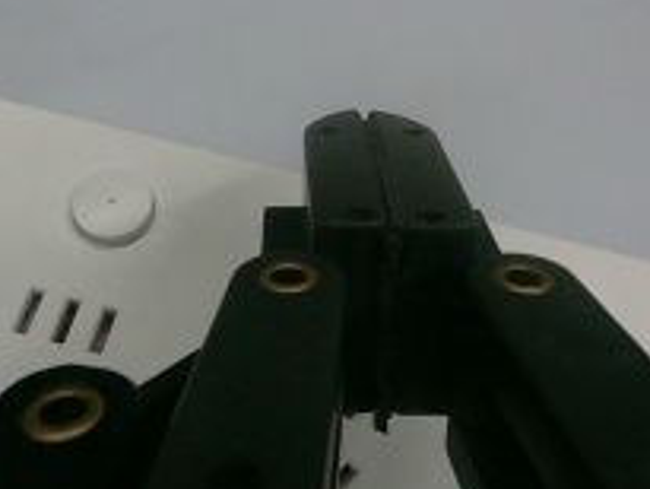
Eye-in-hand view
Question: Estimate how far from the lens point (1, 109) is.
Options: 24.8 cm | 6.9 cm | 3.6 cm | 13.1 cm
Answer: 13.1 cm

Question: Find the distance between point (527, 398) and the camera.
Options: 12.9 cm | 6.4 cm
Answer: 6.4 cm

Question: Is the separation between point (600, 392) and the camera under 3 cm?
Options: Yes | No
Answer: No

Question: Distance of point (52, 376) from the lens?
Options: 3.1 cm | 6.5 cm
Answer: 6.5 cm

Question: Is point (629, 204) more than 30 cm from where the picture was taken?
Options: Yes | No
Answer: No

